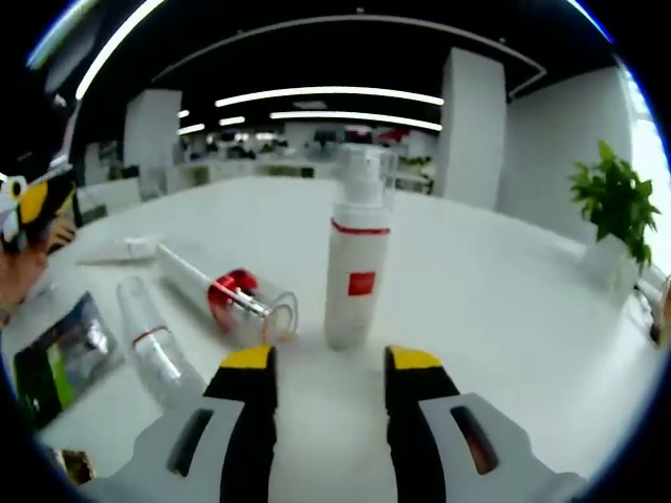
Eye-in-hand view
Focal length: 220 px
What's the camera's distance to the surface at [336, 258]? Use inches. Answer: 4.5
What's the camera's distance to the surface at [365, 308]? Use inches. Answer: 4.9
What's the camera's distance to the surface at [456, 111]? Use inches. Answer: 77.3
